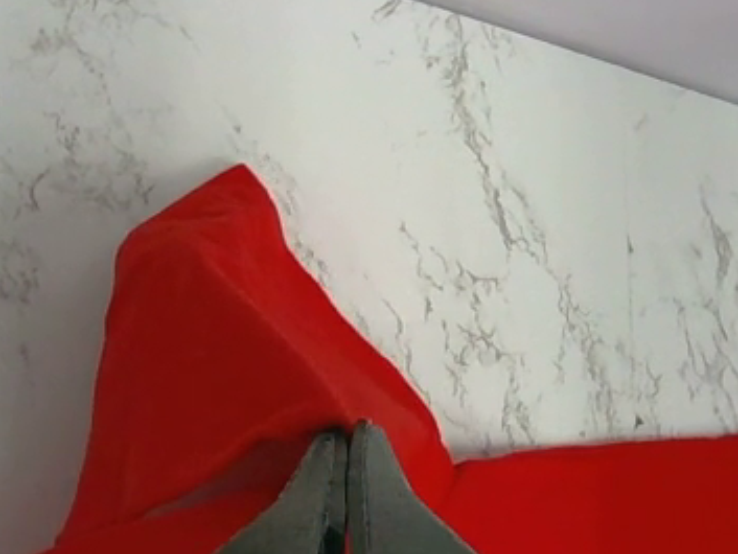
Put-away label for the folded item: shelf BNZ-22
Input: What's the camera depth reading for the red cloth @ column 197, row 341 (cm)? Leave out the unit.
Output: 22.8
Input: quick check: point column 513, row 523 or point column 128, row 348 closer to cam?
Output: point column 128, row 348
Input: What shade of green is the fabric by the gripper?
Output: It's red, not green.
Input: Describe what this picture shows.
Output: A gripper is at a piece of red fabric, part of it raised in a fold, on a white surface with a grey marble pattern.
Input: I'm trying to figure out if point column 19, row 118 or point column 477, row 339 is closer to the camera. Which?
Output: point column 19, row 118
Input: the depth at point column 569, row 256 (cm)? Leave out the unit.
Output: 37.8
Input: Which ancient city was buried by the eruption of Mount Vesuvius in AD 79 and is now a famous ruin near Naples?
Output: The city was Pompeii.
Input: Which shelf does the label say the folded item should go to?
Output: Shelf BNZ-22
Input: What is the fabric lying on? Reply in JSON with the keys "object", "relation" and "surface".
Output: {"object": "fabric", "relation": "on", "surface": "white marble-patterned surface"}
